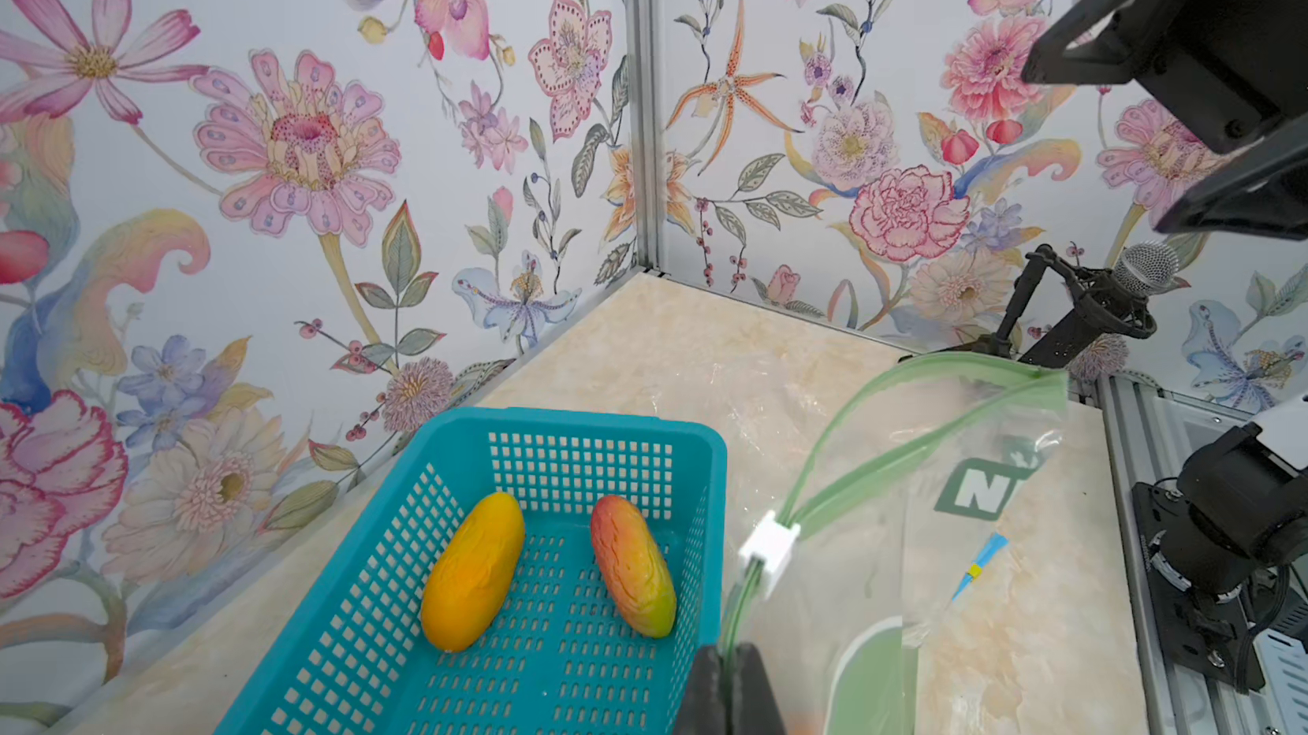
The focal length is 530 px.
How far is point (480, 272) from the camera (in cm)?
63.4
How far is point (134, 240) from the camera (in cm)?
35.1
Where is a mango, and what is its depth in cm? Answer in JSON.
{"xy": [635, 572], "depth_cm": 41.8}
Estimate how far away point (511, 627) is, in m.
0.429
